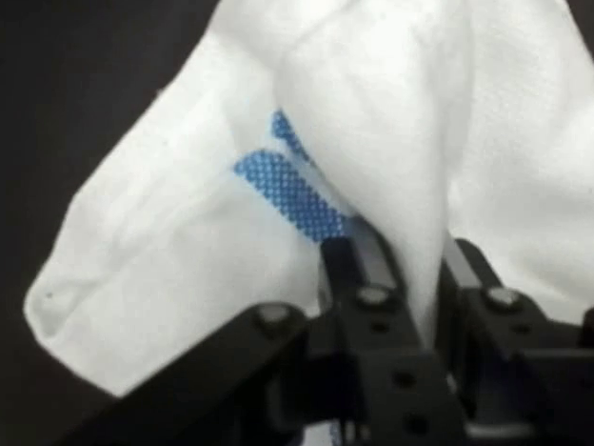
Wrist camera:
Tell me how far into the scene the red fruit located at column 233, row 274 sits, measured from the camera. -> This photo doesn't show any red fruit.
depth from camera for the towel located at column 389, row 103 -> 143 millimeters
